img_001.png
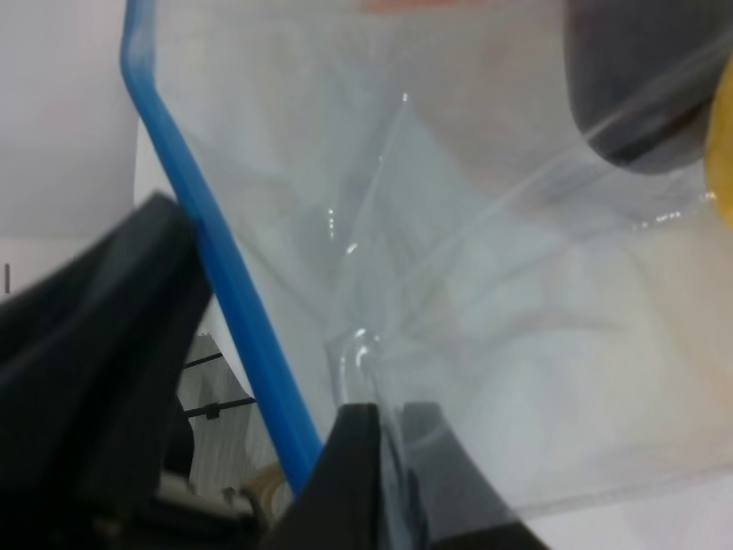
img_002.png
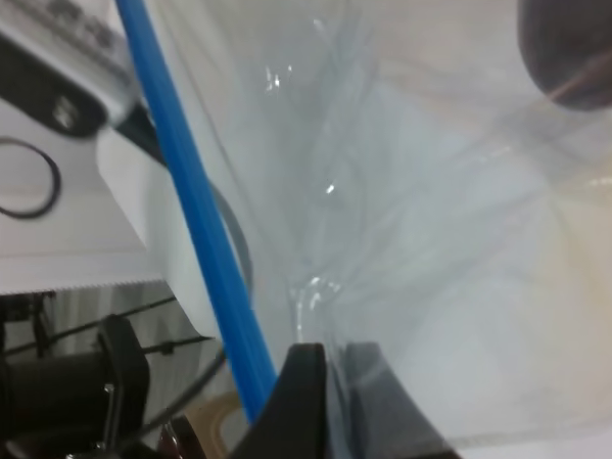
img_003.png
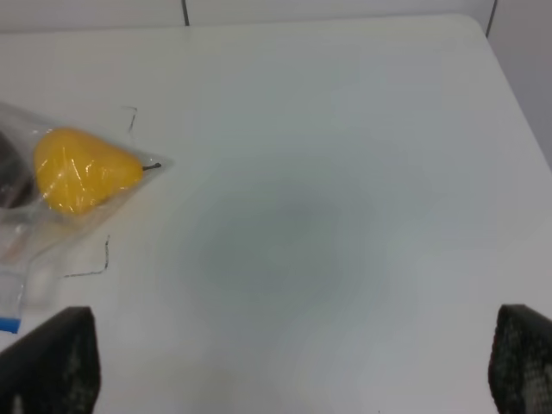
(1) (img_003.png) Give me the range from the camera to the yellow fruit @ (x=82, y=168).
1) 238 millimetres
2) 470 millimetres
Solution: 2
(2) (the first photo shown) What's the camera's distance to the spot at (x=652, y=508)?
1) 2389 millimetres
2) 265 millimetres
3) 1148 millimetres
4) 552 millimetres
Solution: 2
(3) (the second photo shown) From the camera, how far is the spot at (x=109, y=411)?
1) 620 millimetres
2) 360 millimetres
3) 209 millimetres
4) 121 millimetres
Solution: 1
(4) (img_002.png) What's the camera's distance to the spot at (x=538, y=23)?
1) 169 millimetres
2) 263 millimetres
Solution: 2
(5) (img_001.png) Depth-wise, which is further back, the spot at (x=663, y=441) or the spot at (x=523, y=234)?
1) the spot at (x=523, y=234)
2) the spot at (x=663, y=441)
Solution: 1
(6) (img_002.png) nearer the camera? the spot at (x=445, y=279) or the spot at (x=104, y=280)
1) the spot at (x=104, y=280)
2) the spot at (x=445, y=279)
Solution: 2
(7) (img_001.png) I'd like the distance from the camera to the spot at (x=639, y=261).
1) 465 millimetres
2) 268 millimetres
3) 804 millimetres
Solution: 2
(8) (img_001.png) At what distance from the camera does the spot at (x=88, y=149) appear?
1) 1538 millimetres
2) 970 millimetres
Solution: 2
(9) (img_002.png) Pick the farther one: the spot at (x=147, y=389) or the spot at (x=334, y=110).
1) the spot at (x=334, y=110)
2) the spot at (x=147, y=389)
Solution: 2
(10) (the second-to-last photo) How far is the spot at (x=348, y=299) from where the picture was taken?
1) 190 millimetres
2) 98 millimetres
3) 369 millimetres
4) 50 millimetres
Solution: 3
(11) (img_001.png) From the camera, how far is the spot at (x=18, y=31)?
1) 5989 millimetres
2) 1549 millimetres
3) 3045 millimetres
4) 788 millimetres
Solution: 4
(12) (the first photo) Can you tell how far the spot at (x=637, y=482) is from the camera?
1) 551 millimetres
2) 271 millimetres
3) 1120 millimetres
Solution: 2
